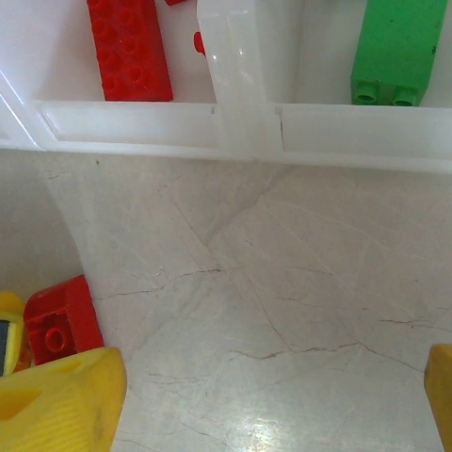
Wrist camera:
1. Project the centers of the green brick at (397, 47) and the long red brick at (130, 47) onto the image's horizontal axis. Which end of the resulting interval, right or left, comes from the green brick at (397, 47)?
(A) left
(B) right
B
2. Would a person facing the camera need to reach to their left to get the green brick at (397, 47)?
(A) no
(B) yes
B
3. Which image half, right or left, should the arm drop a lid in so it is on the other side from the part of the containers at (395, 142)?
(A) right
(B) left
B
